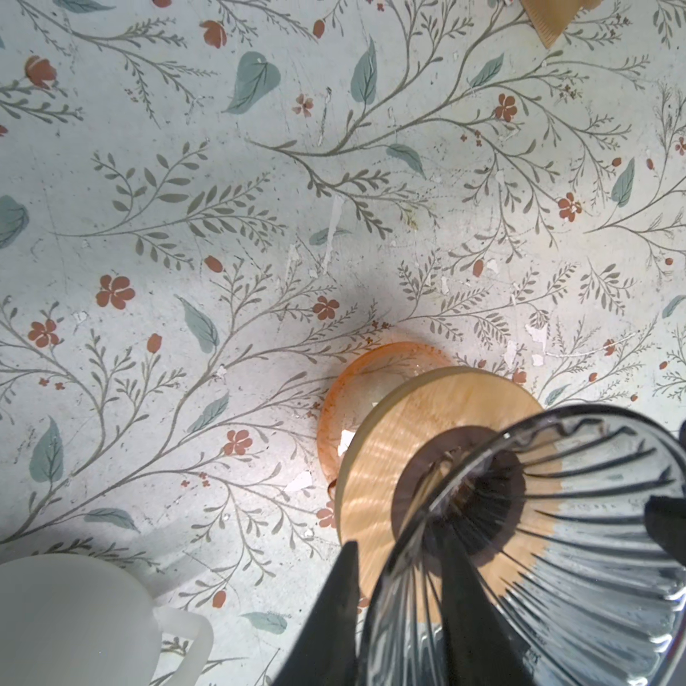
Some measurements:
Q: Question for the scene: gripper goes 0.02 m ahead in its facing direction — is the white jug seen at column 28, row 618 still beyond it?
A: yes
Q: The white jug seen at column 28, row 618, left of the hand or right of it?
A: Left for the white jug seen at column 28, row 618.
